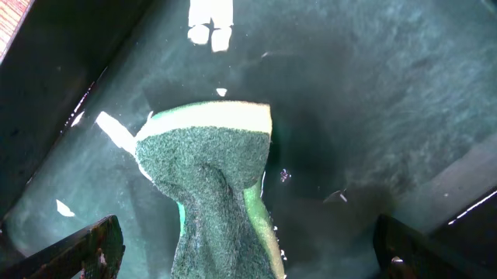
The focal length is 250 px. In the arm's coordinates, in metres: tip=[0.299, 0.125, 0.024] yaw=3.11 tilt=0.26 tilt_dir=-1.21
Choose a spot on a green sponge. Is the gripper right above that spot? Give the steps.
Green sponge: pixel (209, 178)
Spot straight below the gripper: (249, 216)
Gap right in the image ≈ -0.016 m
Gap up in the image ≈ 0.018 m
Image right, in the arm's axes = (cos(yaw), sin(yaw)) = (cos(3.11), sin(3.11)) = (-1.000, 0.032)
Image up, in the arm's axes = (-sin(yaw), cos(yaw)) = (-0.032, -1.000)
Move = gap right * image right + gap up * image up = -0.016 * (-1.000, 0.032) + 0.018 * (-0.032, -1.000) = (0.015, -0.019) m
Target = tip + move = (0.299, 0.125) + (0.015, -0.019) = (0.314, 0.106) m
Length of the move = sqrt(0.015^2 + (-0.019)^2) = 0.024 m
Lined up (within 0.02 m)? 0.024 >= 0.02, so no
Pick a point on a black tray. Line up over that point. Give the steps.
Black tray: pixel (388, 92)
Spot straight below the gripper: (249, 216)
Gap right in the image ≈ 0.058 m
Gap up in the image ≈ 0.051 m
Image right, in the arm's axes = (cos(yaw), sin(yaw)) = (cos(3.11), sin(3.11)) = (-1.000, 0.032)
Image up, in the arm's axes = (-sin(yaw), cos(yaw)) = (-0.032, -1.000)
Move = gap right * image right + gap up * image up = 0.058 * (-1.000, 0.032) + 0.051 * (-0.032, -1.000) = (-0.060, -0.049) m
Target = tip + move = (0.299, 0.125) + (-0.060, -0.049) = (0.239, 0.076) m
Length of the move = sqrt((-0.060)^2 + (-0.049)^2) = 0.077 m
Lined up before the move (within 0.02 m)? 0.077 >= 0.02, so no
